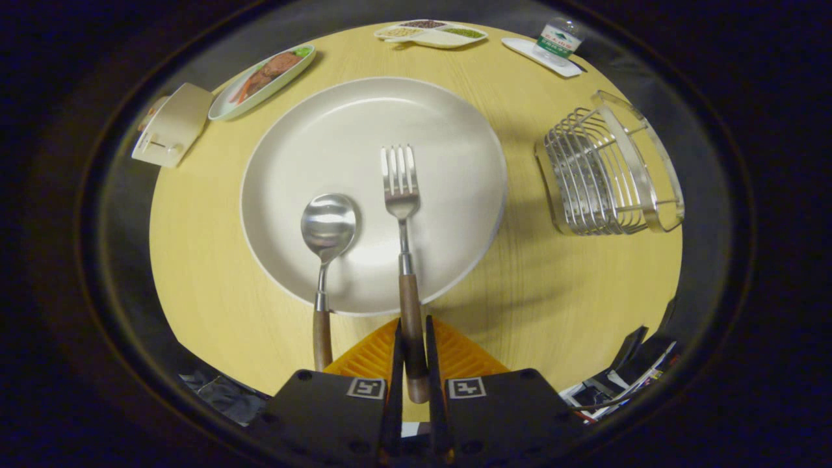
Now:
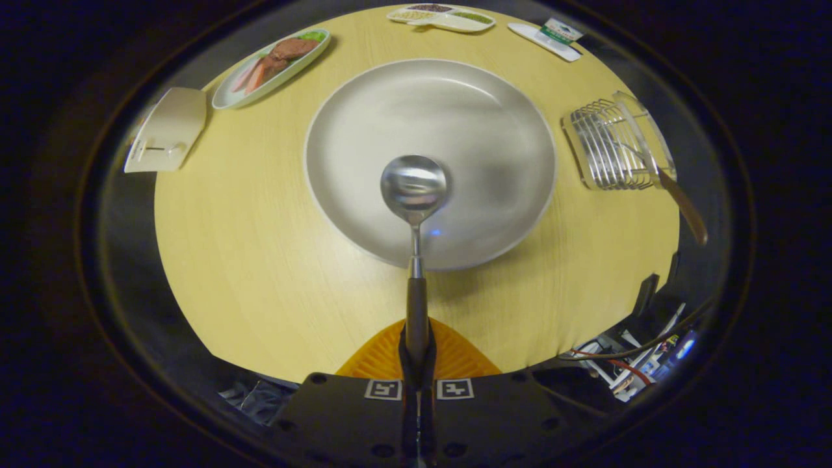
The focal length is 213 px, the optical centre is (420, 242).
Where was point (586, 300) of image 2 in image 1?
[544, 361]
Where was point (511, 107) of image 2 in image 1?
[466, 131]
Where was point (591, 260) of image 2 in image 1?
[554, 317]
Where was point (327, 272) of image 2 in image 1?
[261, 287]
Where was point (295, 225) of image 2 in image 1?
[243, 239]
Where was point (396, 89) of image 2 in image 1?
[349, 112]
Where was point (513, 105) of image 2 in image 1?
[468, 129]
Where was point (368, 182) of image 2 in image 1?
[300, 208]
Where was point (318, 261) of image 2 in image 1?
[255, 276]
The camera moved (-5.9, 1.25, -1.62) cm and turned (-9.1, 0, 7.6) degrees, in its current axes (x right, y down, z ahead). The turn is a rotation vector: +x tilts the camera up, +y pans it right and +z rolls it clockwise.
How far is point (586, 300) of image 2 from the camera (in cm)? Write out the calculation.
Same point in image 1: (544, 361)
Lens distortion: too large to triangulate
Depth ~ 18.7 cm
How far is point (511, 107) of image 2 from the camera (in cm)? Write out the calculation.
Same point in image 1: (466, 131)
Lens distortion: too large to triangulate
Depth ~ 13.8 cm
